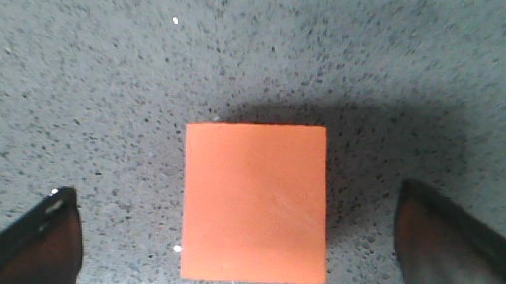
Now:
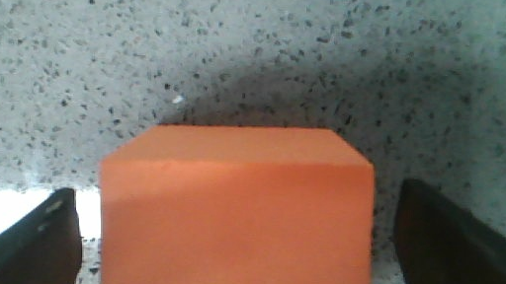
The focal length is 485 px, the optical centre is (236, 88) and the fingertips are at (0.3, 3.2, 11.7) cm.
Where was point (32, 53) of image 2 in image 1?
[129, 90]
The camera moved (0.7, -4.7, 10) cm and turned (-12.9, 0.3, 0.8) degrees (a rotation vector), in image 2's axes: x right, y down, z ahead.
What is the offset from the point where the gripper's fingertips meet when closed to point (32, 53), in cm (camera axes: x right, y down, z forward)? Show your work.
In image 1: (129, 90)
Lens distortion: small
Corrected for the turn = (129, 90) rotated by (12.9, -0.3, -0.8) degrees = (123, -19)
Disparity in x = 123 - 32 = 91 px
Pixels from centre = 123 - 236 = -113 px
Depth = (focal length · move right - pixels from centre · move ahead) / disparity = (485 · 0.7 - (-113) · 10) / 91 = (339.5 - (-1130)) / 91 = 1469.5 / 91 = 16.1 cm
Right of the camera = (x - centre x) · depth / focal length = (32 - 236) · 16.1 / 485 = -6.8 cm
Down from the camera = (y - centre y) · depth / focal length = (53 - 88) · 16.1 / 485 = -1.2 cm
From the fingertips = (right, down, depth) - fingertips = (-6.8, -1.2, 16.1) - (0.3, 3.2, 11.7) = (-7.1, -4.4, 4.4) cm
Is that point where the fingertips would close? no
